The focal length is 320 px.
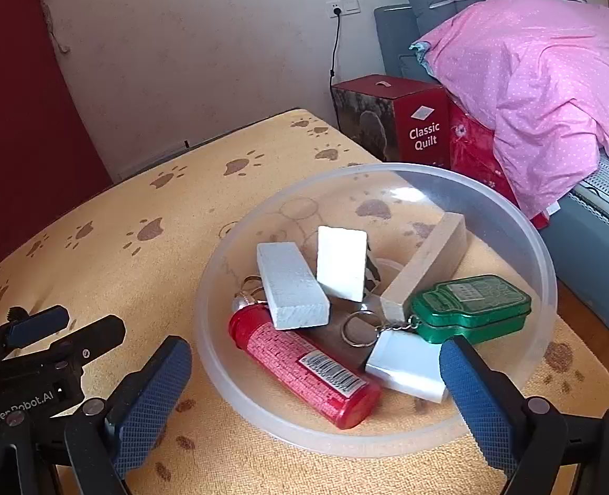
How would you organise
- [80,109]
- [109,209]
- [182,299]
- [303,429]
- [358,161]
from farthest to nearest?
1. [80,109]
2. [109,209]
3. [358,161]
4. [182,299]
5. [303,429]

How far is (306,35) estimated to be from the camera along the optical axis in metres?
1.337

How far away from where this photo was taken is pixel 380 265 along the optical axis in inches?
8.90

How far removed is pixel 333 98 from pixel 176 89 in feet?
2.524

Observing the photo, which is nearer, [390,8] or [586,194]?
[586,194]

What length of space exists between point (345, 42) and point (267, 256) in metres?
1.584

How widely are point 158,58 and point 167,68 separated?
75mm

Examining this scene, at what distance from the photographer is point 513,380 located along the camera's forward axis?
112 mm

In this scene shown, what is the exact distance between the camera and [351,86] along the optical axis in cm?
132.1

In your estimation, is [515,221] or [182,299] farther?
[182,299]

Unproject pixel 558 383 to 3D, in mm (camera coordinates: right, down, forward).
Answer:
(141, 76, 127)

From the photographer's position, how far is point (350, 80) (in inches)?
56.37

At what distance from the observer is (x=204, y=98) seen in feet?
4.600

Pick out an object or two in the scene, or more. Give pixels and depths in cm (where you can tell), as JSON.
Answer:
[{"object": "barcode label", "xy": [335, 373], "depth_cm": 14.2}, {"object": "flat white tile", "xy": [408, 367], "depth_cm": 14.5}, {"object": "pale wooden bar", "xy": [426, 265], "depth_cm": 17.6}, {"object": "white rectangular foam block", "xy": [292, 286], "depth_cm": 18.5}, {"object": "green embossed metal tin", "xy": [469, 308], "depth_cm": 14.3}, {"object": "clear round plastic bowl", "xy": [542, 268]}]

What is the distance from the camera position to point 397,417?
5.78 inches

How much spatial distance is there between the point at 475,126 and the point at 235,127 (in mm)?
1116

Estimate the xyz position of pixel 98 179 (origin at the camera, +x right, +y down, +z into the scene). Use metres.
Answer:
(-0.977, -0.319, 1.284)

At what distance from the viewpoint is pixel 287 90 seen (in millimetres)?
1471
